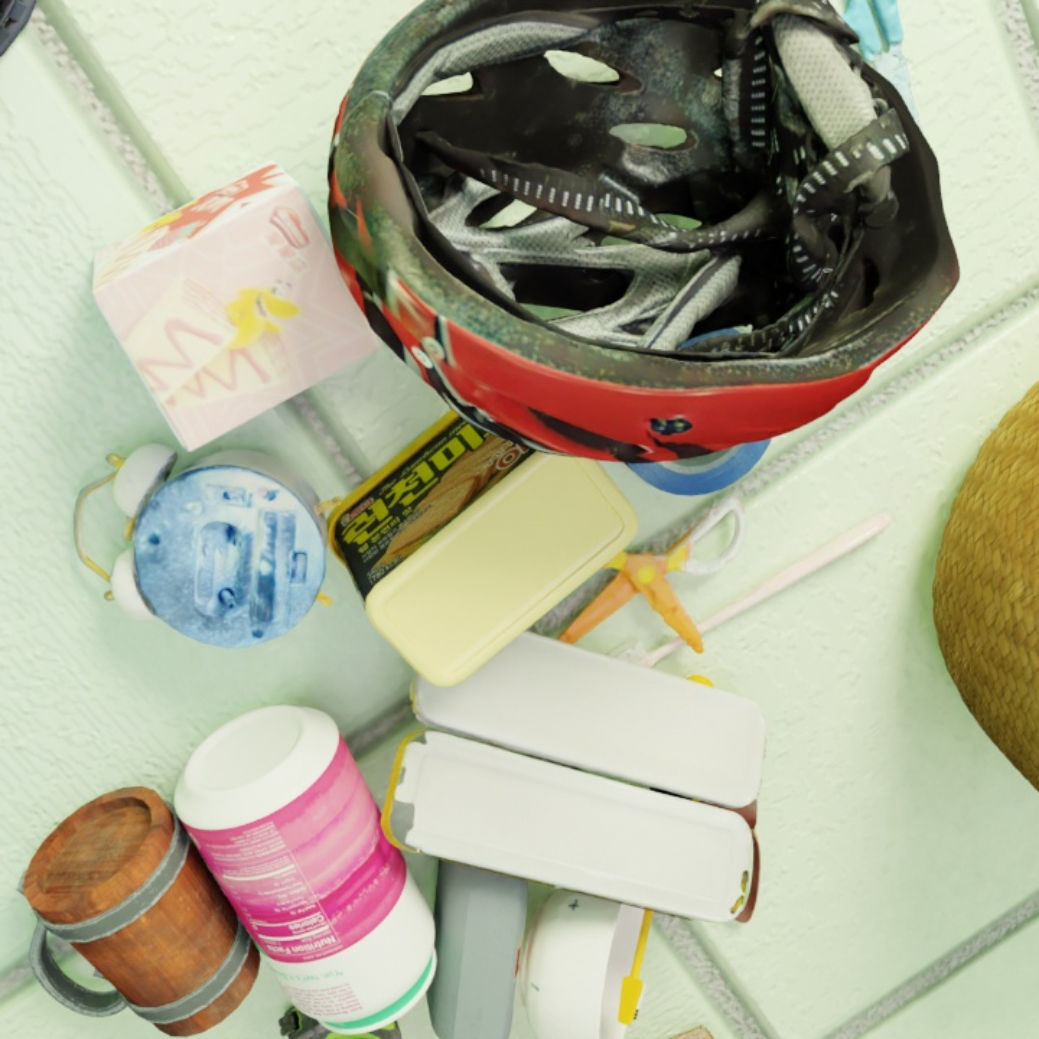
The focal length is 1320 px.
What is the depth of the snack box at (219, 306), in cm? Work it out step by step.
Opposite edges: (127, 356), (330, 244)
Physical size ≈ 10.0 cm
Apparent size = √((330 - 127)² + (356 - 244)²) = 232 px
Distance = focal length · physical size / apparent size = 1320 · 10.0 / 232 = 56.9 cm
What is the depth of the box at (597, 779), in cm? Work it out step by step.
Opposite edges: (395, 755), (758, 850)
Physical size ≈ 19.7 cm
Apparent size = √((758 - 395)² + (850 - 755)²) = 375 px
Distance = focal length · physical size / apparent size = 1320 · 19.7 / 375 = 69.3 cm
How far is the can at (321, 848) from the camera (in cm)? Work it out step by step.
Opposite edges: (230, 720), (398, 1020)
Physical size ≈ 17.8 cm
Apparent size = √((398 - 230)² + (1020 - 720)²) = 344 px
Distance = focal length · physical size / apparent size = 1320 · 17.8 / 344 = 68.3 cm
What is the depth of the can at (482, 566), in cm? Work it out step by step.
Opposite edges: (380, 635), (596, 462)
Physical size ≈ 13.2 cm
Apparent size = √((596 - 380)² + (635 - 462)²) = 277 px
Distance = focal length · physical size / apparent size = 1320 · 13.2 / 277 = 62.9 cm
